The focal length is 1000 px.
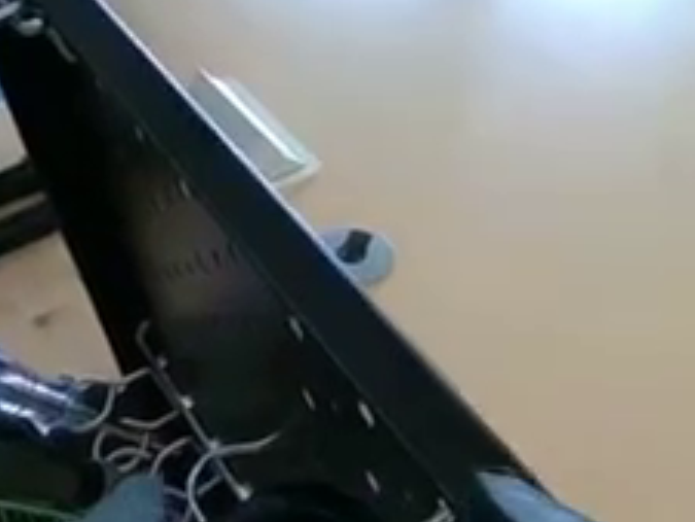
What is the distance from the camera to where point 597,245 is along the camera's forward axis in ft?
2.617

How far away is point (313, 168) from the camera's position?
2.866 feet

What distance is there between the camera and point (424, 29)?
1025 millimetres

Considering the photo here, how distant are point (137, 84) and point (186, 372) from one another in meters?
0.168

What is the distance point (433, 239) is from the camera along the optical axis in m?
0.805

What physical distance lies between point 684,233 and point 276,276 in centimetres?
69.9

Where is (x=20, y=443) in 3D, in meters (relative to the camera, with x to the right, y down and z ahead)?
(-0.112, 0.062, 0.327)

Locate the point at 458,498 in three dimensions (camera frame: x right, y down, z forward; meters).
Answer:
(0.015, 0.032, 0.135)

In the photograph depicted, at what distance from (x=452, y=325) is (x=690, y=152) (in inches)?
11.23

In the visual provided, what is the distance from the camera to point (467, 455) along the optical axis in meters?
0.140

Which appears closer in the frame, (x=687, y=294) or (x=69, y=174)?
(x=69, y=174)

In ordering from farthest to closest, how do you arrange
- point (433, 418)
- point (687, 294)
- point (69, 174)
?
point (687, 294) > point (69, 174) > point (433, 418)

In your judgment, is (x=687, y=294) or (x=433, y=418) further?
(x=687, y=294)

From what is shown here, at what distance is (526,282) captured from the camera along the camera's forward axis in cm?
77.0

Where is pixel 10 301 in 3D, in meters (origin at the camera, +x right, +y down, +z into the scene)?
(-0.255, 0.030, 0.735)

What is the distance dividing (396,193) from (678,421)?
0.959 feet

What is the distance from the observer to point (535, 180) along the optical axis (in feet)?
2.811

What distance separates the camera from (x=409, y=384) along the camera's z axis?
148 mm

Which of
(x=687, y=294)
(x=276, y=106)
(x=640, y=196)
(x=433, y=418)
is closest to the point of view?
(x=433, y=418)

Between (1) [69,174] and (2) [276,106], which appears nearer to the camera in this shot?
(1) [69,174]

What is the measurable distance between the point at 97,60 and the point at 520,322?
22.42 inches

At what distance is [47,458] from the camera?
0.338m

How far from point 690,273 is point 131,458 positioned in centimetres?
52.6
